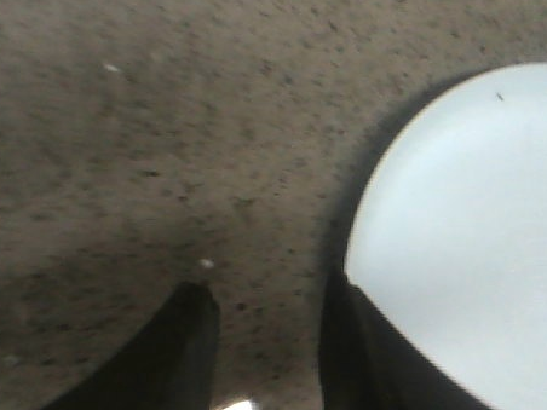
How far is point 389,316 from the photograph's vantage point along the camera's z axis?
0.671 feet

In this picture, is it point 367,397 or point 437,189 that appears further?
point 437,189

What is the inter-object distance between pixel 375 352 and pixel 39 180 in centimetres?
12.7

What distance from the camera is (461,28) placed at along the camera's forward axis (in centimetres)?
23.3

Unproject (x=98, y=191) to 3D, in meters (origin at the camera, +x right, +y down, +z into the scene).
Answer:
(-0.055, -0.004, 0.186)

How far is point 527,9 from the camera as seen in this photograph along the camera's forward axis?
244mm

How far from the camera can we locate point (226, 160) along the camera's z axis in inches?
7.84

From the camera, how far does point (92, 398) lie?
0.079 metres

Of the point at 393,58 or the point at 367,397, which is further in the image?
the point at 393,58

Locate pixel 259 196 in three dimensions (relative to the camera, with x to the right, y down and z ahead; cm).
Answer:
(-0.5, -0.3, 20.1)

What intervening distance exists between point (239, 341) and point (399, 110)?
10.2 cm

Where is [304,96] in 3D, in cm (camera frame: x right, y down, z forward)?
(1.1, -3.9, 21.0)

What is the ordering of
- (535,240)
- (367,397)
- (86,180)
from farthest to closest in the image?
(535,240) → (86,180) → (367,397)

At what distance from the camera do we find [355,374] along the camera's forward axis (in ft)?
0.330

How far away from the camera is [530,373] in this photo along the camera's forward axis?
0.717ft

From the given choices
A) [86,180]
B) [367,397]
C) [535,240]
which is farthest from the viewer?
[535,240]

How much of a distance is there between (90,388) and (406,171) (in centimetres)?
14.5

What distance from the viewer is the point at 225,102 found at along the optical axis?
202 millimetres

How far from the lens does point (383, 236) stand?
20.3cm

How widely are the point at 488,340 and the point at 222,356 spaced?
0.097 metres

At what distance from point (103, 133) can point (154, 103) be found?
0.063 ft

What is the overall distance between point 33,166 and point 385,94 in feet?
0.407
